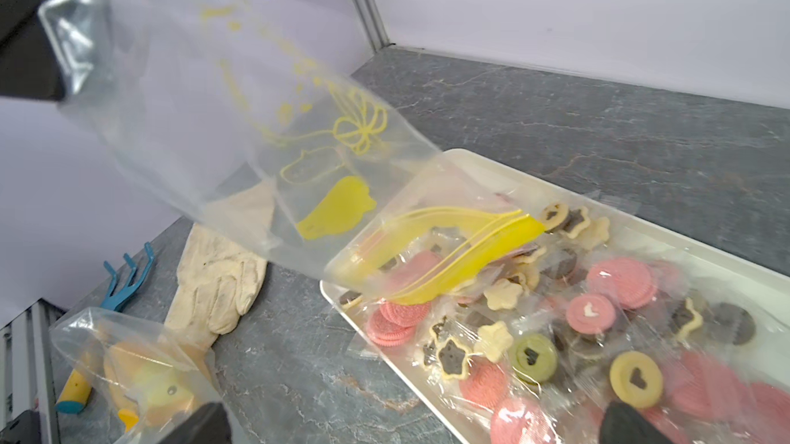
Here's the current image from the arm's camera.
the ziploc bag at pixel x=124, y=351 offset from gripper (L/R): 9.8 inches left.
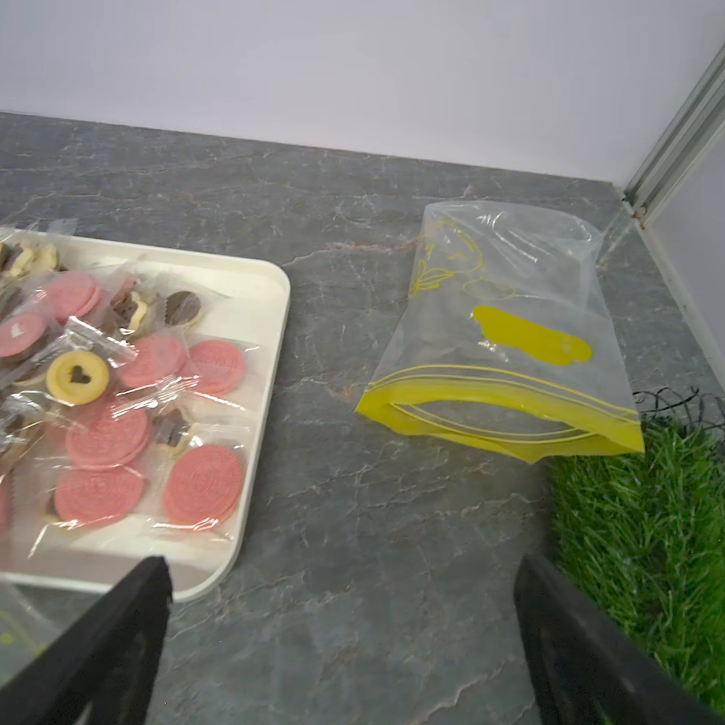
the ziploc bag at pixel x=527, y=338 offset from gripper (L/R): 4.6 inches right.
